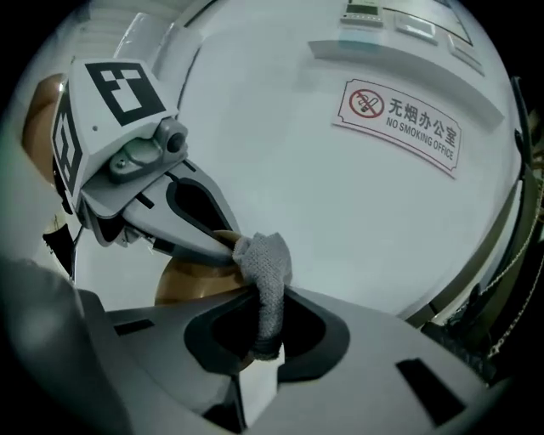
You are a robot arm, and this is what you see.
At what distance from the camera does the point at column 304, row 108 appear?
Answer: Somewhere near 0.210 meters.
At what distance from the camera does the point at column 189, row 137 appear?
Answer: Somewhere near 0.414 meters.
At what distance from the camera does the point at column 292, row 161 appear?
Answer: Somewhere near 0.249 meters.
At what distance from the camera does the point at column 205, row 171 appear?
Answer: Somewhere near 0.394 meters.
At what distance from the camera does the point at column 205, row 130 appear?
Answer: Somewhere near 0.359 meters.
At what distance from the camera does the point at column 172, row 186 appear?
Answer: Somewhere near 0.088 meters.
